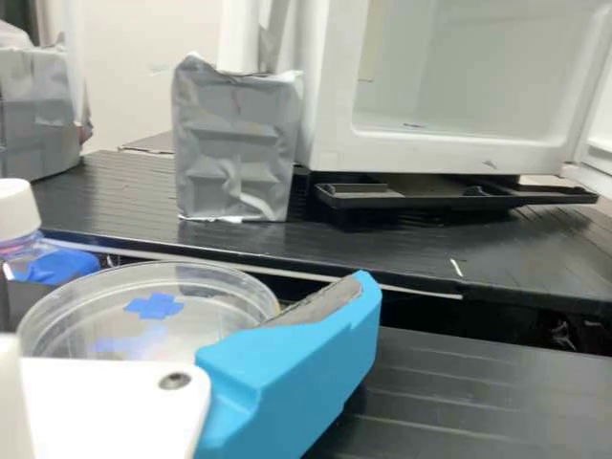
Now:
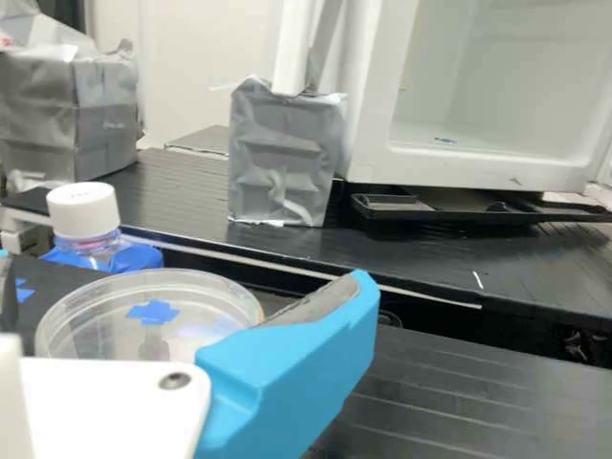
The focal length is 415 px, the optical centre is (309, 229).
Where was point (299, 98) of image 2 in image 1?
[250, 78]
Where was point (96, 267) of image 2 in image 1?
[10, 276]
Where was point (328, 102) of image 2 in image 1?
[282, 80]
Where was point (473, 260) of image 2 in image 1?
[450, 248]
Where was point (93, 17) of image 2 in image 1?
[46, 24]
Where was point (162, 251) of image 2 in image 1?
[97, 255]
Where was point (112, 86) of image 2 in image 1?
[44, 79]
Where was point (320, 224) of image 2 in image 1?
[283, 218]
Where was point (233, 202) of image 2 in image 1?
[183, 198]
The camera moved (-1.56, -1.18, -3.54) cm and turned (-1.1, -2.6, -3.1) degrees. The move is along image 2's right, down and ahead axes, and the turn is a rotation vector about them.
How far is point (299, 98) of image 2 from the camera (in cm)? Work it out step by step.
In image 1: (250, 78)
Lens distortion: small
Without the rotation = (250, 78) rotated by (1.1, 2.6, 3.1) degrees = (277, 67)
Parallax in y = 67 − 98 = -31 px
Pixels from centre = 67 − 229 = -162 px
Depth = (focal length × move down − pixels from centre × move ahead) / parallax = (415 × (-1.18) − (-162) × (-3.54)) / (-31) = (-489.7 − 573.48) / (-31) = -1063.18 / (-31) = 34.3 cm
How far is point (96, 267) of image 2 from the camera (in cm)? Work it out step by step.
In image 1: (10, 276)
Lens distortion: small
Without the rotation = (10, 276) rotated by (1.1, 2.6, 3.1) degrees = (36, 251)
Parallax in x = 36 − 96 = -60 px
Pixels from centre = 36 − 309 = -273 px
Depth = (focal length × move right − pixels from centre × move ahead) / parallax = (415 × (-1.56) − (-273) × (-3.54)) / (-60) = (-647.4 − 966.42) / (-60) = -1613.82 / (-60) = 26.9 cm
